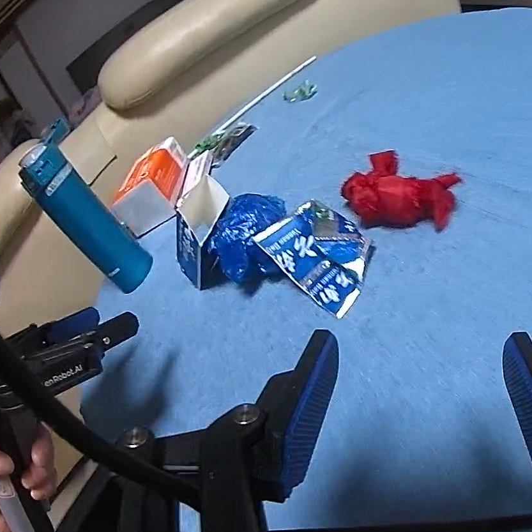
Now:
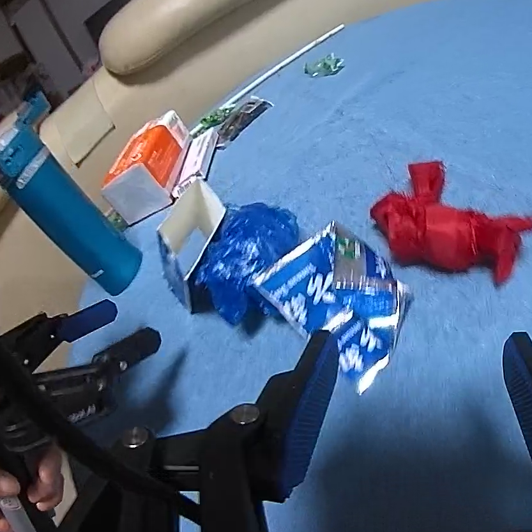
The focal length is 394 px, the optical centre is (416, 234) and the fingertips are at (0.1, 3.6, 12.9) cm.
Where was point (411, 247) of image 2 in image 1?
[370, 209]
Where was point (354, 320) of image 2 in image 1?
[331, 267]
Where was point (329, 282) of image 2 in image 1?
[311, 242]
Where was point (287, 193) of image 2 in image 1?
[275, 190]
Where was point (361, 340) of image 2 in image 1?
[337, 280]
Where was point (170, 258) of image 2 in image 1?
[187, 233]
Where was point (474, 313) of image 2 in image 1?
[420, 251]
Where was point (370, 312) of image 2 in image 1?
[342, 257]
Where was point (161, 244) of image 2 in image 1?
[179, 224]
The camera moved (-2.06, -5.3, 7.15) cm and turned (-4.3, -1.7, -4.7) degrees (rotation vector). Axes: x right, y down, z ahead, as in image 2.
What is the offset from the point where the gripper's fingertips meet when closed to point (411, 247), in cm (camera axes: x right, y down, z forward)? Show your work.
Match in image 1: (370, 209)
Lens distortion: small
Without the rotation = (370, 209) rotated by (4.3, 1.7, 4.7) degrees = (385, 176)
Parallax in y = 176 - 247 = -71 px
Pixels from centre = 176 - 234 = -58 px
Depth = (focal length × move down - pixels from centre × move ahead) / parallax = (394 × (-5.3) - (-58) × 7.15) / (-71) = (-2088.2 - (-414.7)) / (-71) = -1673.5 / (-71) = 23.6 cm
Right of the camera = (x - centre x) × depth / focal length = (411 - 416) × 23.6 / 394 = -0.3 cm
Down from the camera = (y - centre y) × depth / focal length = (247 - 234) × 23.6 / 394 = 0.8 cm
From the fingertips = (right, down, depth) - fingertips = (-0.3, 0.8, 23.6) - (0.1, 3.6, 12.9) = (-0.4, -2.8, 10.7) cm
Would the fingertips close on that exact spot? no
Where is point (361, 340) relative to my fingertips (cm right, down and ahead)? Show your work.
Match in image 1: (337, 280)
Lens distortion: small
Without the rotation = (337, 280) rotated by (4.3, 1.7, 4.7) degrees = (347, 244)
Parallax in y = 244 - 340 = -96 px
Pixels from centre = 244 - 234 = 10 px
Depth = (focal length × move down - pixels from centre × move ahead) / parallax = (394 × (-5.3) - 10 × 7.15) / (-96) = (-2088.2 - 71.5) / (-96) = -2159.7 / (-96) = 22.5 cm
Right of the camera ≈ -3.2 cm
Down from the camera ≈ 6.3 cm
From the fingertips = (right, down, depth) - fingertips = (-3.2, 6.3, 22.5) - (0.1, 3.6, 12.9) = (-3.3, 2.7, 9.6) cm
Would the fingertips close on that exact spot? no
